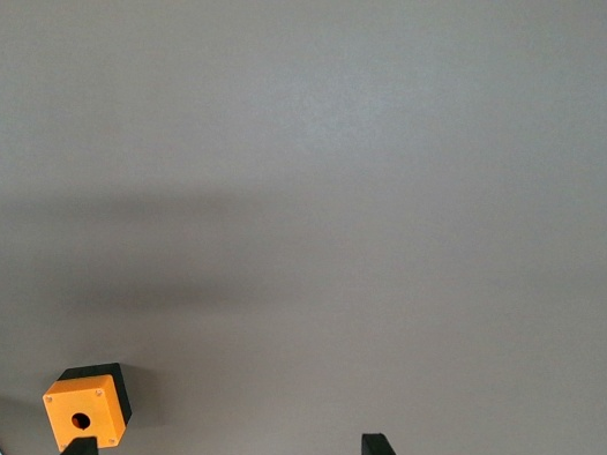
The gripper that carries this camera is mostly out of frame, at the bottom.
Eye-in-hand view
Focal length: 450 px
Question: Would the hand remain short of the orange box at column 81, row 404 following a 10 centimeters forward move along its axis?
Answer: Yes.

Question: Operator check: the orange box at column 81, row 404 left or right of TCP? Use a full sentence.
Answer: To line up with the orange box at column 81, row 404, the gripper must shift left.

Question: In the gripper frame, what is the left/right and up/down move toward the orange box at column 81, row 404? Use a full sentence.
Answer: The alignment correction needed for the orange box at column 81, row 404 in gripper coordinates is 18.8 centimeters to the left and 12.1 centimeters down.

